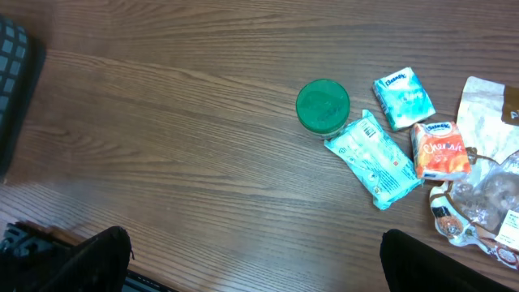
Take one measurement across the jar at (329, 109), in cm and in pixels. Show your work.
True span ≈ 6.3 cm
Edges: (296, 109), (349, 109)
Apparent span = 349 - 296 = 53 px
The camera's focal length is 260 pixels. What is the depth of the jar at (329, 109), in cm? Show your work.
Distance = focal length · true span / apparent span = 260 · 6.3 / 53 = 30.9 cm
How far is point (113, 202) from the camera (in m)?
0.480
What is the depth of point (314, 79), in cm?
41.0
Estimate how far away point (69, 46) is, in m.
0.555
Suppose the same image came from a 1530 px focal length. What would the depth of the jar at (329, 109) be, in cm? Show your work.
Distance = focal length · true span / apparent span = 1530 · 6.3 / 53 = 181.9 cm
